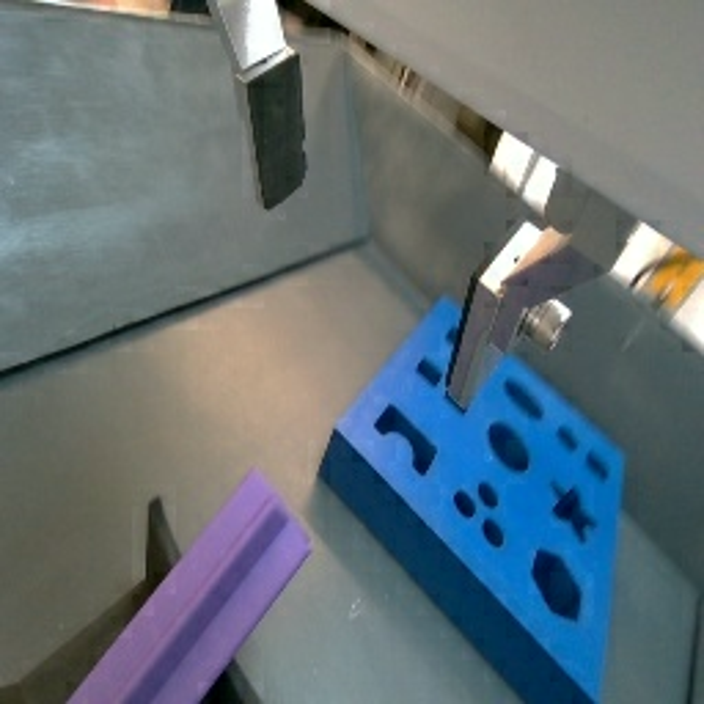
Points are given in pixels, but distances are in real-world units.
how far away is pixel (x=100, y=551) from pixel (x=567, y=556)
34.8 cm
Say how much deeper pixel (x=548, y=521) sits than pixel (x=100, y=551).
8.0 cm
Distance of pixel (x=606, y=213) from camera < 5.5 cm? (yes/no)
No
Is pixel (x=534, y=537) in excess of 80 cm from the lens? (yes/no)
No
